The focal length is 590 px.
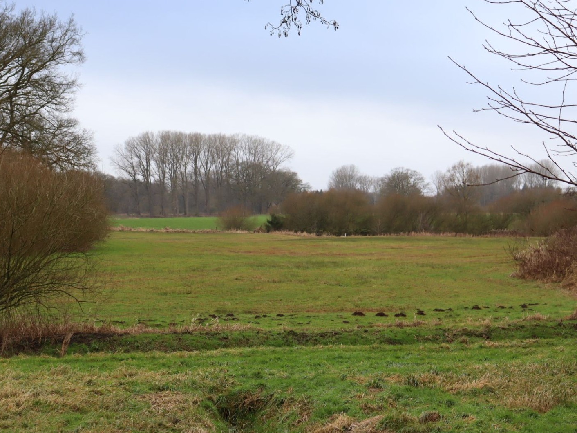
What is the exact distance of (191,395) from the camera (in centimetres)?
823

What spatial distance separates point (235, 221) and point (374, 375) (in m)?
59.8

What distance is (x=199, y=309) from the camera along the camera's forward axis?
18841 millimetres

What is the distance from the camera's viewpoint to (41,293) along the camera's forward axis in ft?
42.9

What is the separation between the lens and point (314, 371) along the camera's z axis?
9.61 meters

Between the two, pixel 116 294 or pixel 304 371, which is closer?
pixel 304 371

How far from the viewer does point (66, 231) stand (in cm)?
1367

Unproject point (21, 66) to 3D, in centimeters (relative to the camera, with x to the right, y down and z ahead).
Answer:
(-1436, -809, 3161)

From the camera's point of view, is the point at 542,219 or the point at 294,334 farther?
the point at 542,219

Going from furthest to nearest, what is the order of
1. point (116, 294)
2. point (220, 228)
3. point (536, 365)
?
point (220, 228) > point (116, 294) > point (536, 365)

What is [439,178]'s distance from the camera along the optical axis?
223 feet

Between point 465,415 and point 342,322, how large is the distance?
902cm

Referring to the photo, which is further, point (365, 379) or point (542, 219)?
point (542, 219)

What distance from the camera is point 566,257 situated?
26062 mm

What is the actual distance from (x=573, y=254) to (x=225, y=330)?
1849cm

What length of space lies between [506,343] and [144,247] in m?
33.3

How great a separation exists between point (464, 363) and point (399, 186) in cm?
6895

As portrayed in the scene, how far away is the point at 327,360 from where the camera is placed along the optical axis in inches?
422

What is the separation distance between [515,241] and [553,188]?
12.6m

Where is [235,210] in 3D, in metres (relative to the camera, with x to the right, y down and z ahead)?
(-6.23, -0.66, 69.06)

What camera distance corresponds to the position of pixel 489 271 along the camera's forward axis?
30772mm

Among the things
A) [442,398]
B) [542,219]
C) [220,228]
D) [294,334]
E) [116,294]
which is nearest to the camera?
[442,398]

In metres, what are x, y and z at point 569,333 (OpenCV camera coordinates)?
(6.12, 2.55, 13.09)
